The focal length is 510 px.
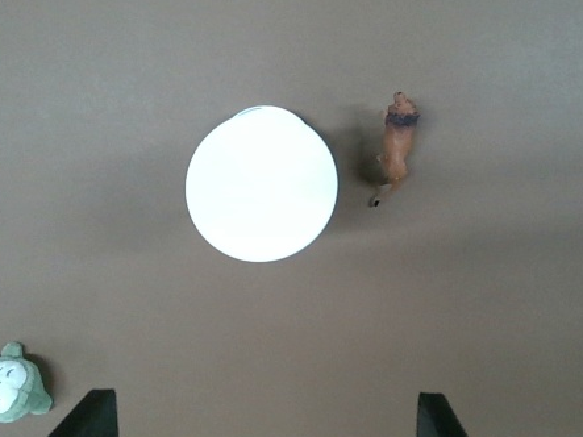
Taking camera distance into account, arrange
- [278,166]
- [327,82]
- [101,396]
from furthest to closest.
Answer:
[327,82] > [278,166] > [101,396]

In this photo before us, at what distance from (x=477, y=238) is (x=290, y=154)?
1.090ft

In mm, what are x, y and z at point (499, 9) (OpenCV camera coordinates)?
(235, -235, 572)

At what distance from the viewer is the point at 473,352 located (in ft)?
2.110

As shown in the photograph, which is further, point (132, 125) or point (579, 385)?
point (579, 385)

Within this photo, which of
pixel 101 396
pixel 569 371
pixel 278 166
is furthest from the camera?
pixel 569 371

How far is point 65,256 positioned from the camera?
632 millimetres

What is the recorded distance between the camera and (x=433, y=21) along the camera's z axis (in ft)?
1.890

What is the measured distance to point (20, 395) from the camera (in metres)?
0.611

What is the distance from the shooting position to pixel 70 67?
0.592 m

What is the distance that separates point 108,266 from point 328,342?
291mm

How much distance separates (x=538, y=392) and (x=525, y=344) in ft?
0.236

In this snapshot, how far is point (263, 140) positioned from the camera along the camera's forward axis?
38.9cm

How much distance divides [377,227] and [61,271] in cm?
39.5

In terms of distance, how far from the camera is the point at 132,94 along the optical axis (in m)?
0.596

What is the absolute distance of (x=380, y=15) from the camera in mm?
576

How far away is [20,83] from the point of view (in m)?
0.596

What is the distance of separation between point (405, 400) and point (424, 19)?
47.0 centimetres

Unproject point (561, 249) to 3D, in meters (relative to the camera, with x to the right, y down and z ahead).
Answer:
(0.332, 0.038, 0.619)

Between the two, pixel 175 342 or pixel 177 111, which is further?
pixel 175 342

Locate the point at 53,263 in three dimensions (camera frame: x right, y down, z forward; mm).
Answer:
(-295, 57, 634)

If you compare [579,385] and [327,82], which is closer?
[327,82]

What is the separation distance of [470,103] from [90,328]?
1.779ft
